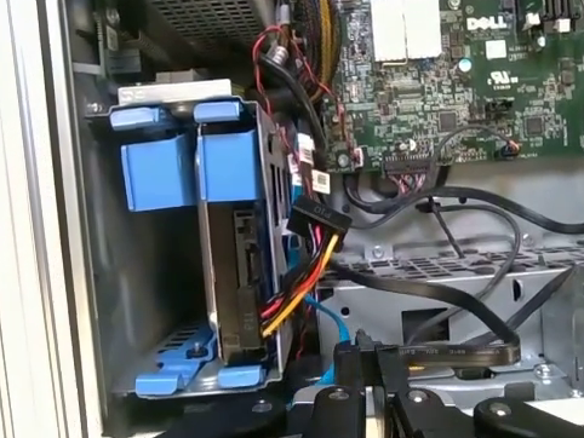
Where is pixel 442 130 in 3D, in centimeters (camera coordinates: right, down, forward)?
(10.1, -6.0, 31.6)

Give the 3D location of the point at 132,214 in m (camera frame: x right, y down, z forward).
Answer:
(-0.075, -0.002, 0.232)

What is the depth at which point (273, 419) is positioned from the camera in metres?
0.097

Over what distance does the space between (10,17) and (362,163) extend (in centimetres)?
27.1

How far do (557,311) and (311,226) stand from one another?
128mm

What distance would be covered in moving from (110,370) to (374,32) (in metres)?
0.249

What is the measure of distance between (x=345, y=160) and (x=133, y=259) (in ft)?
0.500

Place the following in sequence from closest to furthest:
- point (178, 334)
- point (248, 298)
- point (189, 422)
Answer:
point (189, 422) < point (248, 298) < point (178, 334)

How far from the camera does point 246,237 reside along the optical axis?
19.6 centimetres

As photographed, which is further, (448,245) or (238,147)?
(448,245)

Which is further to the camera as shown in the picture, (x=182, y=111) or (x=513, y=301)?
(x=513, y=301)

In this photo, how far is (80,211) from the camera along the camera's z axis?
0.612ft

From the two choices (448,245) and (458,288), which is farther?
(448,245)

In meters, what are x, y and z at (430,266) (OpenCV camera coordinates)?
(0.085, 0.029, 0.287)

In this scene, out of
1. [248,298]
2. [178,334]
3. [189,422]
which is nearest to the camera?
[189,422]

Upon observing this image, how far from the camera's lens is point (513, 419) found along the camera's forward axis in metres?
0.090

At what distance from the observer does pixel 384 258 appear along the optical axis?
1.094 ft

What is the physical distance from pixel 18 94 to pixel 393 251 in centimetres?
29.0

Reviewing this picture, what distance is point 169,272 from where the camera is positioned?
0.274 meters

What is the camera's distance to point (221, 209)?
0.642ft

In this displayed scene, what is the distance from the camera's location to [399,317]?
0.244m

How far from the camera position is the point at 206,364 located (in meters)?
0.217

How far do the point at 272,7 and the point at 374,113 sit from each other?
3.64 inches
